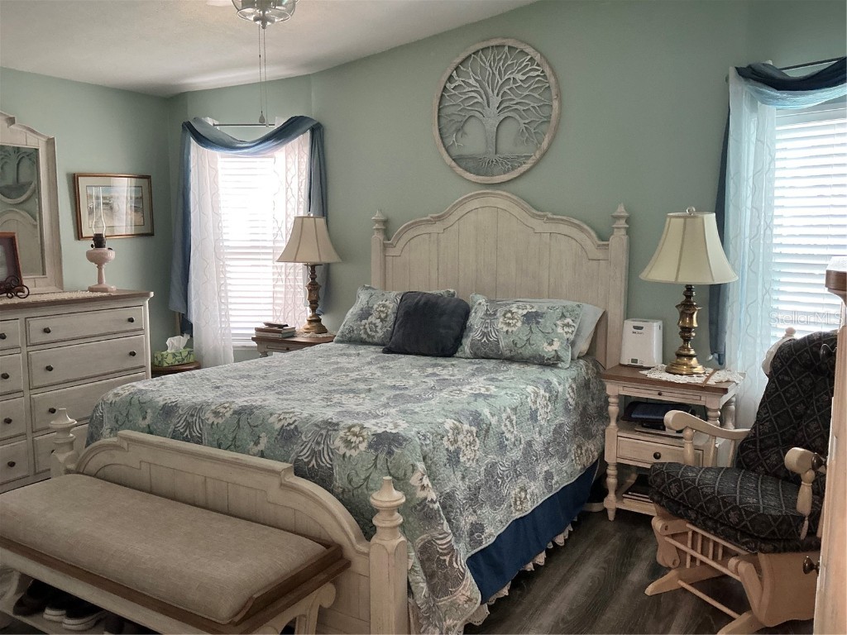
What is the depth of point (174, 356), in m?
4.799
